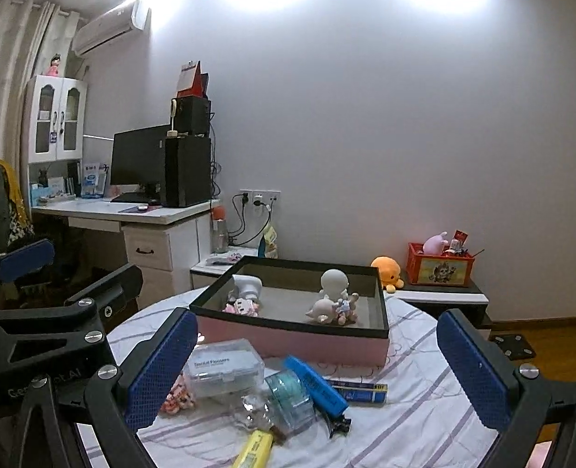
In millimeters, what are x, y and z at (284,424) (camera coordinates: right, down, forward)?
(-8, 187, 237)

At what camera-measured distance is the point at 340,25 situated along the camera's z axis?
1290 millimetres

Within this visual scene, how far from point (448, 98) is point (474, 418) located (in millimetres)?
1542

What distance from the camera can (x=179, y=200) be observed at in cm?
138.7

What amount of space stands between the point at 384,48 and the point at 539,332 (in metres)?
2.069

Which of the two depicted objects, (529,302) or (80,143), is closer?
(529,302)

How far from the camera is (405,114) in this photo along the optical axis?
1.331 meters

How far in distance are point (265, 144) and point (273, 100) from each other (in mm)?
259

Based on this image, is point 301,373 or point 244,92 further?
point 244,92

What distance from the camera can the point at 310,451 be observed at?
0.214 m

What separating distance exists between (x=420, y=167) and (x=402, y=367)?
1.297 m

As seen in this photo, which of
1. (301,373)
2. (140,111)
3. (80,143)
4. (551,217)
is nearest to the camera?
(301,373)

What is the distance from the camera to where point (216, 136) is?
5.297 ft

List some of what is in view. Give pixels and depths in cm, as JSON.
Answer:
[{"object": "white figurine", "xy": [335, 283], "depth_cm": 48.0}, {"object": "pink box", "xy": [302, 341], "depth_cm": 35.3}, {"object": "red crate", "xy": [439, 267], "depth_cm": 125.6}]

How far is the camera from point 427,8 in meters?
1.128

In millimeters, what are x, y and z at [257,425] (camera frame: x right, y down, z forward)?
(-36, 192, 241)

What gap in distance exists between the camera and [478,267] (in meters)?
1.404

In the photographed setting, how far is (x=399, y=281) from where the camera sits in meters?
1.270
